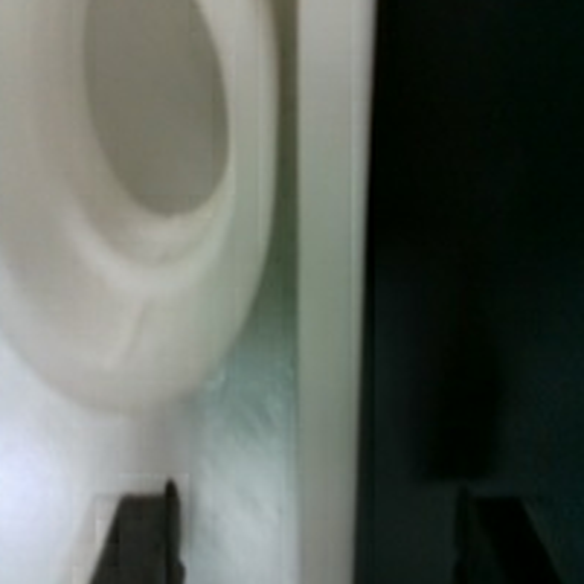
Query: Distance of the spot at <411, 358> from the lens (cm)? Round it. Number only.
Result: 10
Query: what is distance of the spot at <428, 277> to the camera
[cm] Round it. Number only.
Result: 9
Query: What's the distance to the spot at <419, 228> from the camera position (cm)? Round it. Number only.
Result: 9
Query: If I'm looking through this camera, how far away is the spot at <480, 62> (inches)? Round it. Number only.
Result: 3
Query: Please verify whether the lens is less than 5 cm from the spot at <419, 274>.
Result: no
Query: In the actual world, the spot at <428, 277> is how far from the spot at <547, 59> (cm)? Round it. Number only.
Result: 3
